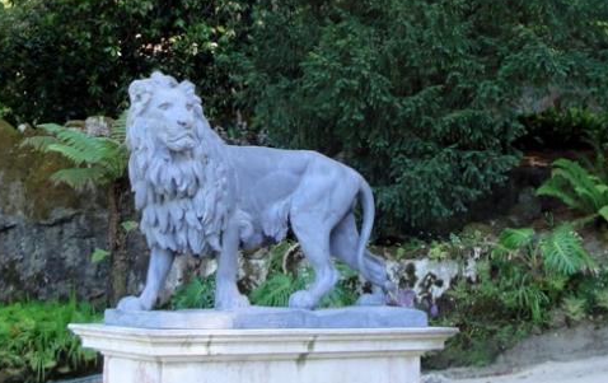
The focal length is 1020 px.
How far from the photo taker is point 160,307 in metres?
9.87

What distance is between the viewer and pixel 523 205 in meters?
10.9

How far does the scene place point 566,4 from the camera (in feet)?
31.1

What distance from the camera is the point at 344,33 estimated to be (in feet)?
32.1

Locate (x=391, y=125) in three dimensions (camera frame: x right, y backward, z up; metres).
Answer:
(0.80, -9.46, 0.61)

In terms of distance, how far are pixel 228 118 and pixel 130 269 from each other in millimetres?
2601

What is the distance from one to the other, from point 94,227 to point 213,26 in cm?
305

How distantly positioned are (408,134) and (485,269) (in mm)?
1411

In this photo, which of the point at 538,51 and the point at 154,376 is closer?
the point at 154,376

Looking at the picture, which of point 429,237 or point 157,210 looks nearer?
point 157,210

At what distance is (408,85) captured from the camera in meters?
9.71

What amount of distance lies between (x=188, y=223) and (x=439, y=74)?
532 centimetres

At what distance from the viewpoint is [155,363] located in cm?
456

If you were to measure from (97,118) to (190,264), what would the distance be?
213cm

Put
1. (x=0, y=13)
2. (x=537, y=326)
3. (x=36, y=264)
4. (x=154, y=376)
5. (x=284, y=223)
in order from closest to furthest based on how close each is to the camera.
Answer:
(x=154, y=376), (x=284, y=223), (x=537, y=326), (x=36, y=264), (x=0, y=13)

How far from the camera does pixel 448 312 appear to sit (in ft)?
30.0

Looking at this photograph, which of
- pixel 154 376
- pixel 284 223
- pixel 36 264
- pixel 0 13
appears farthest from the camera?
pixel 0 13

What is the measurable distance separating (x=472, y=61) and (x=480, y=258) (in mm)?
1803

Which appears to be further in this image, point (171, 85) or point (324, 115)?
point (324, 115)

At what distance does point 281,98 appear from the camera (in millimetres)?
9925

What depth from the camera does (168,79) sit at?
4986 millimetres

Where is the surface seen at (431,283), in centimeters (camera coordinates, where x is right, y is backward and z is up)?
(114, -919, -82)

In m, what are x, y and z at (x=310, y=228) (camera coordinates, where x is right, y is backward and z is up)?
(0.03, -5.33, -0.19)
